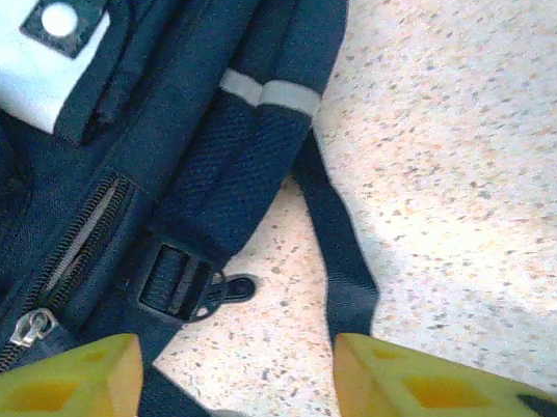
[request] If the buckle seen at (x=173, y=281) were knocked directly away from the strap seen at (x=339, y=232), would it slide toward the left or right edge of the picture?
[reply] Left.
[request] In the camera image, the buckle seen at (x=173, y=281) is absent from which side of the strap seen at (x=339, y=232): left or right?
[reply] Right.
